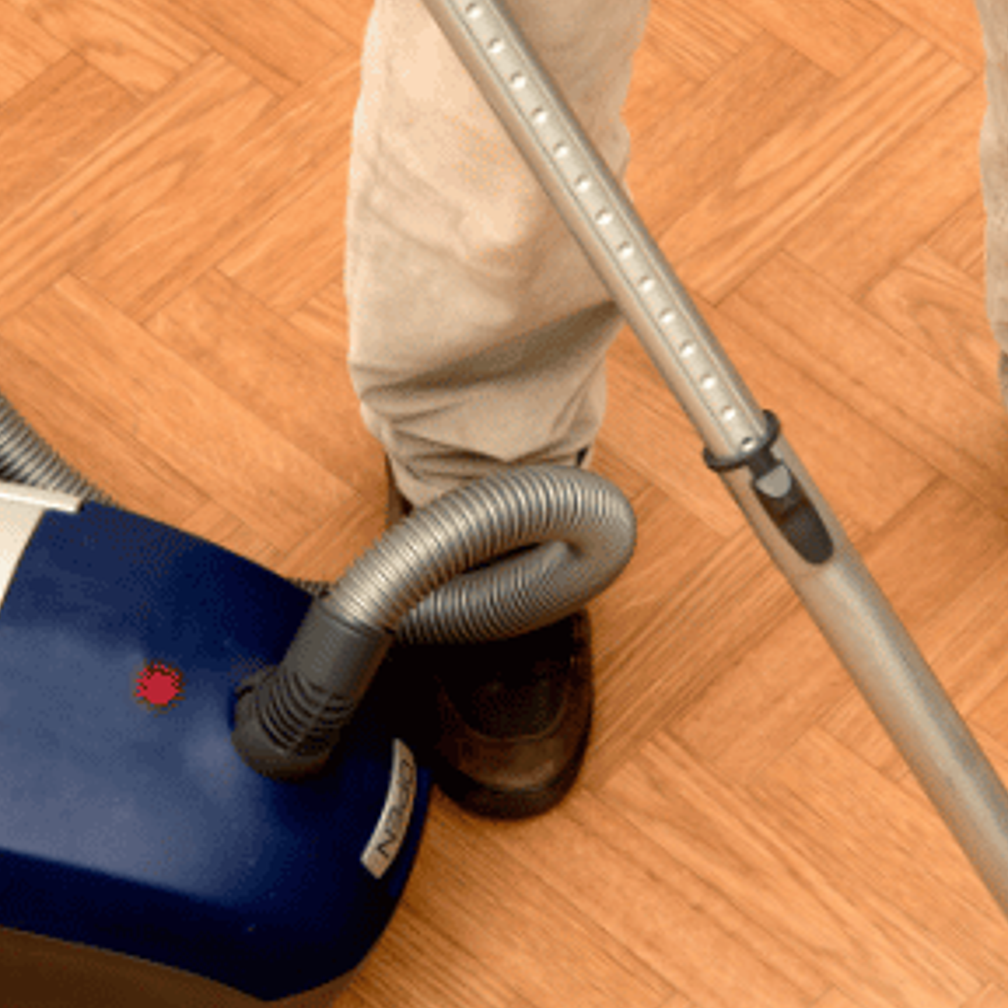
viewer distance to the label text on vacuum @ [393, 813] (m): 1.7
